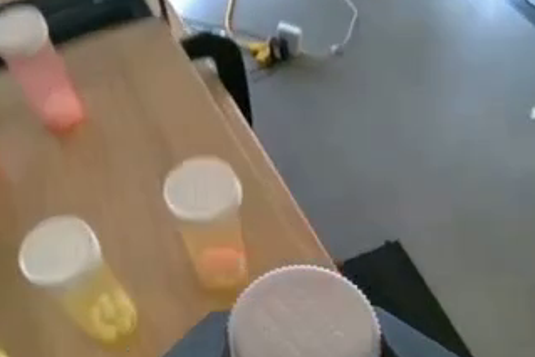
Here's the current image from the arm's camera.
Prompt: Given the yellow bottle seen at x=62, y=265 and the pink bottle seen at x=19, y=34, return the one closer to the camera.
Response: The yellow bottle is closest.

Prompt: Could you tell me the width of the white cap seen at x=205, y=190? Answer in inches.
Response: Approximately 1.0 inches.

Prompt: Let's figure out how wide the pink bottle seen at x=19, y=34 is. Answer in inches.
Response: Close to 1.0 inches.

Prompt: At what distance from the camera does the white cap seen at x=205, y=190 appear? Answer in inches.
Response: Estimated at 7.6 inches.

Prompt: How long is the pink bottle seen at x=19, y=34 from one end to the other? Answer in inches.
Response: Approximately 2.5 inches.

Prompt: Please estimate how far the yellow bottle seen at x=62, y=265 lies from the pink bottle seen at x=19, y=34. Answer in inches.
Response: Best guess: 5.1 inches.

